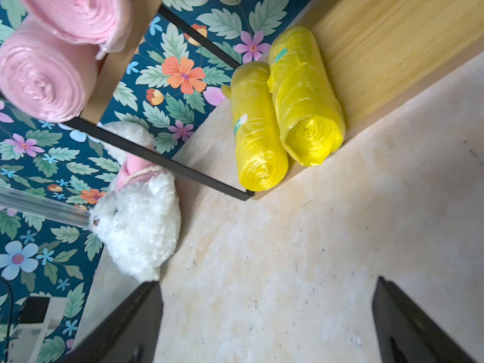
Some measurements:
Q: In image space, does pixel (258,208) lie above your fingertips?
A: yes
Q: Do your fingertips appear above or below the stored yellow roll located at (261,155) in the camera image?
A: below
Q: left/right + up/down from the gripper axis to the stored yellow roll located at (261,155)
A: left: 0.4 cm; down: 2.1 cm
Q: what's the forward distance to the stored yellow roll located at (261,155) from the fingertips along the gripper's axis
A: 13.5 cm
